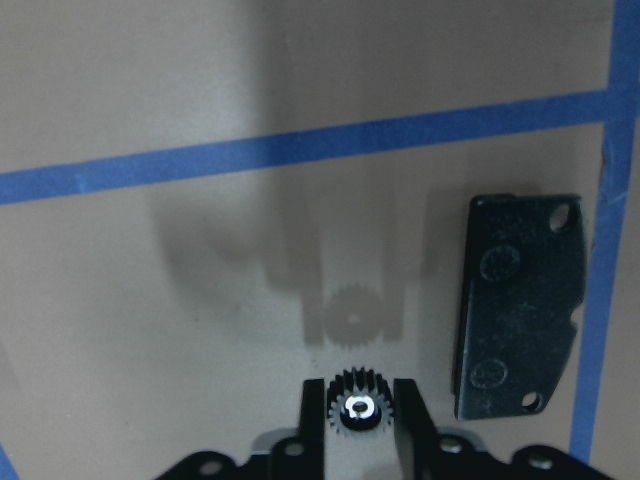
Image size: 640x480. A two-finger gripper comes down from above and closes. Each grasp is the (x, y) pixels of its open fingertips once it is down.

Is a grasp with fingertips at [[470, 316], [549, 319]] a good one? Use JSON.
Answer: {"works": false, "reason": "too_narrow"}

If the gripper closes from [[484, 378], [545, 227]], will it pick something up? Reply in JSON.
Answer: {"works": false, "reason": "too_narrow"}

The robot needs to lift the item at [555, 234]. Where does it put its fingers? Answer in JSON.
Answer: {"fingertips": [[425, 313], [598, 303]]}

